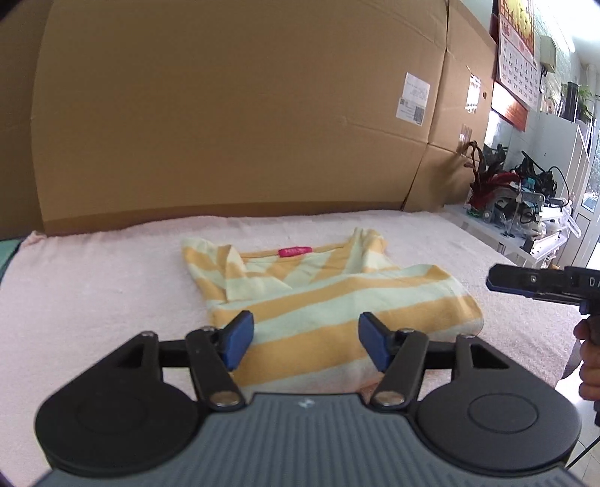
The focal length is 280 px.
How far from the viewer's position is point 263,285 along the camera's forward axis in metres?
0.250

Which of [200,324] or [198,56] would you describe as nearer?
[200,324]

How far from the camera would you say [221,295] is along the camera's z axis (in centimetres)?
23.1

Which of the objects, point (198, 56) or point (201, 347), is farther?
point (198, 56)

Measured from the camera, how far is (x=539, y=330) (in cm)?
26.2

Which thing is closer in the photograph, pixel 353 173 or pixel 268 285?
pixel 268 285

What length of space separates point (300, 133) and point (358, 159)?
0.406 ft

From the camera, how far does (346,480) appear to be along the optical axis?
37 millimetres

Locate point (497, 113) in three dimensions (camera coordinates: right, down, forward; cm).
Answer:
(60.3, -43.6, 66.7)

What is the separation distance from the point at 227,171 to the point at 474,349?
13.99 inches

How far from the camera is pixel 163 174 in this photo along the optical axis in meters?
0.315

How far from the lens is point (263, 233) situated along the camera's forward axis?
37.4 cm

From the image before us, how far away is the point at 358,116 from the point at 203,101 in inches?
9.41

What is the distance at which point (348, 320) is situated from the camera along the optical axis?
0.160 metres

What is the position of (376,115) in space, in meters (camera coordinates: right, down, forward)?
(0.111, -0.223, 0.417)

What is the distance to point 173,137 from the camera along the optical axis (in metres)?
0.295

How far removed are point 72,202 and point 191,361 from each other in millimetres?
341

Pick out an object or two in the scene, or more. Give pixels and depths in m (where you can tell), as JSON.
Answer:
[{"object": "cluttered side table", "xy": [525, 210], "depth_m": 0.539}, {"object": "shirt", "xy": [338, 296]}, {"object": "pink towel", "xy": [94, 292], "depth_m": 0.211}, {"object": "pink neck label", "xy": [294, 251], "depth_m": 0.330}]
